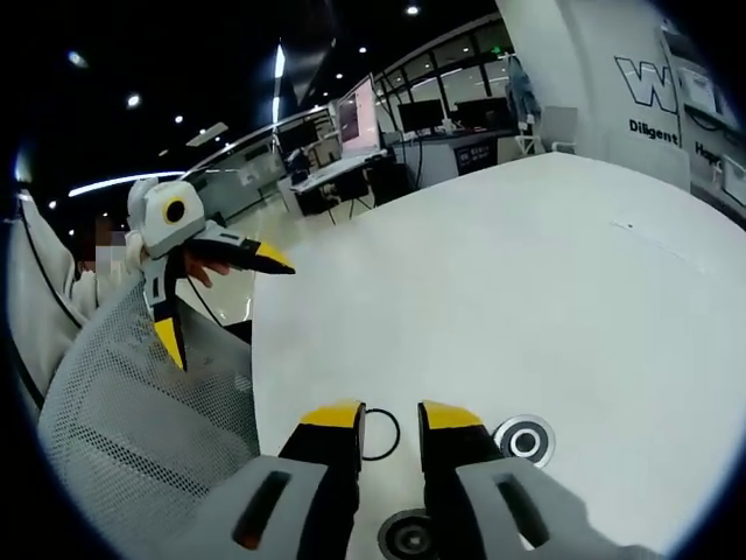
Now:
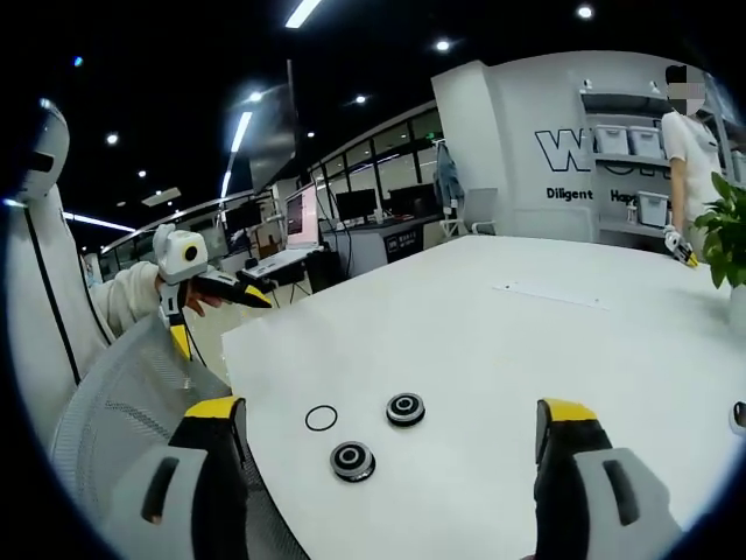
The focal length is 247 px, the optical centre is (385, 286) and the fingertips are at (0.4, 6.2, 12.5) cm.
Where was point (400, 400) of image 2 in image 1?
[518, 435]
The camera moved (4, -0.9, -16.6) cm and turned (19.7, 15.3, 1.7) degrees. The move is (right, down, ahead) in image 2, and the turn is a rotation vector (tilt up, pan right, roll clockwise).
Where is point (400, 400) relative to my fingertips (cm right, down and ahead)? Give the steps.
Same point in image 1: (518, 435)
Lens distortion: too large to triangulate
Depth by eye ≈ 26.0 cm
Right of the camera ≈ 1.7 cm
Down from the camera ≈ 13.0 cm
Offset = (right, down, depth) - fingertips = (1.7, 13.0, 26.0) - (0.4, 6.2, 12.5) = (1.3, 6.8, 13.5) cm
Between the fingers? no
